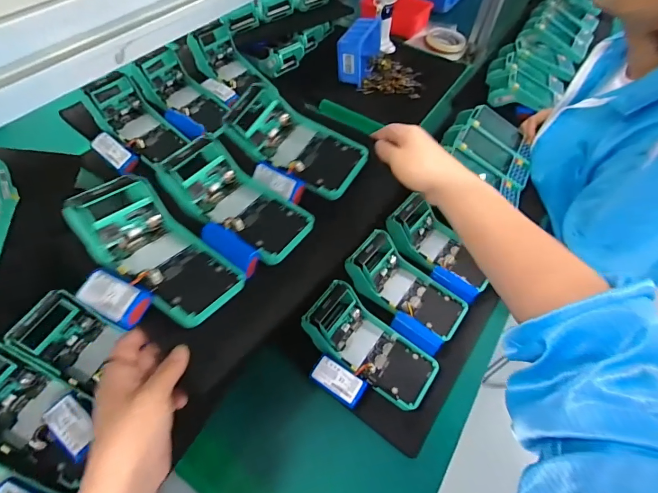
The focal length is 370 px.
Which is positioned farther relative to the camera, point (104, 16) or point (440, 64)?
point (440, 64)

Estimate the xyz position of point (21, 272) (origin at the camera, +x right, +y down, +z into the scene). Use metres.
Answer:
(-0.488, 0.041, 0.582)

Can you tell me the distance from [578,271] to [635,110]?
0.321 metres

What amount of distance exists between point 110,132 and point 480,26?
870 mm

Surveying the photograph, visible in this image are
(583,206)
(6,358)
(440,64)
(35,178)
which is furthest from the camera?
(440,64)

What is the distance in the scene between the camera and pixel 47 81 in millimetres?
203

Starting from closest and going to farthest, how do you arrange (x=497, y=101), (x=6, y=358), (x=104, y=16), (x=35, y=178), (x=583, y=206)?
(x=104, y=16)
(x=6, y=358)
(x=583, y=206)
(x=35, y=178)
(x=497, y=101)

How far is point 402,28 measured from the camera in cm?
102.4

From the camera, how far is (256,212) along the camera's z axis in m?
0.430

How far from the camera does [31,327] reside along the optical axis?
1.320 ft

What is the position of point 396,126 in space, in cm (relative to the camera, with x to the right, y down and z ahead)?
(8.0, -14.2, 44.1)

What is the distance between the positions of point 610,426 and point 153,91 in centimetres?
72.2

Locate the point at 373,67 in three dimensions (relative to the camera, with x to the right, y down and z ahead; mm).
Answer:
(103, -415, 867)

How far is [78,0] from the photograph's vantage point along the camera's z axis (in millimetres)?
199

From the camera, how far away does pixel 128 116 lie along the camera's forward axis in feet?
1.985

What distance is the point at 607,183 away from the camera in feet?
1.656

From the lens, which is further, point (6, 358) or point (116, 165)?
point (116, 165)

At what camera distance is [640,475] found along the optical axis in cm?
21.7

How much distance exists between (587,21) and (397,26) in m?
0.554

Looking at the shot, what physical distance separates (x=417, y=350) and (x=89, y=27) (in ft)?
1.455

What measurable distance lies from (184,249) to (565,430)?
373mm

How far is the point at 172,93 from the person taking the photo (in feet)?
2.160

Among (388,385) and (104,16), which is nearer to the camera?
(104,16)
